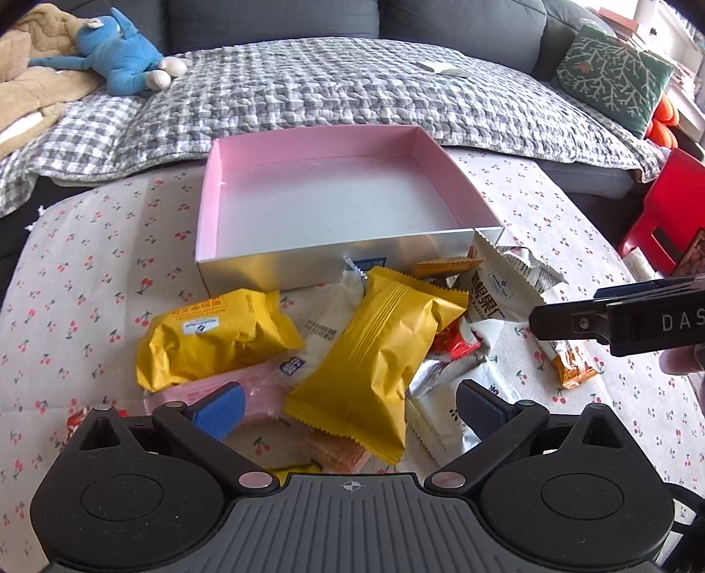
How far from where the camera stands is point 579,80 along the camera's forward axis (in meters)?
0.694

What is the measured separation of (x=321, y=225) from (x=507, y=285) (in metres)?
0.179

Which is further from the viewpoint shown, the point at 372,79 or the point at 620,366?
the point at 372,79

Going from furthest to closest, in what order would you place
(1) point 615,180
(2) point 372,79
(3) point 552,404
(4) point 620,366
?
(1) point 615,180, (2) point 372,79, (4) point 620,366, (3) point 552,404

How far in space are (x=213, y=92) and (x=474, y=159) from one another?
394 millimetres

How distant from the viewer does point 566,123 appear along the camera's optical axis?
0.488m

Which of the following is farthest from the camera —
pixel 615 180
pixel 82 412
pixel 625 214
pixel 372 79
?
pixel 625 214

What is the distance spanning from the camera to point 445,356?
0.206 metres

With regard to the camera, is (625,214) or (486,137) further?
(625,214)

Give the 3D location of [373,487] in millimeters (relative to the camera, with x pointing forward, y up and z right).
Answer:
(59, -37, 4)

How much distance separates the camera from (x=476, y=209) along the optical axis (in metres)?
0.293

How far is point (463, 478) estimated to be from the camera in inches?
2.40

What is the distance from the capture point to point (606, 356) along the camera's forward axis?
25.2cm

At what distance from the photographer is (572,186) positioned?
0.557 metres

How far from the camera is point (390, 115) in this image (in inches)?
15.34

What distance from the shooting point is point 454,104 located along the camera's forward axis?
0.410 m

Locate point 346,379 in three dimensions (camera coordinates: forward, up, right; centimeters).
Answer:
(16.6, -3.8, -0.3)

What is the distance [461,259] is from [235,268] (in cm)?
15.5

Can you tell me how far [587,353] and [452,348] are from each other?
0.164m

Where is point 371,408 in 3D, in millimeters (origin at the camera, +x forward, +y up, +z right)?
(160, -52, 9)

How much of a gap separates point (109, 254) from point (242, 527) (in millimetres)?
327

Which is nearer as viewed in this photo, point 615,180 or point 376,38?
point 615,180

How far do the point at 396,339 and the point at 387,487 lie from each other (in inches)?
4.64
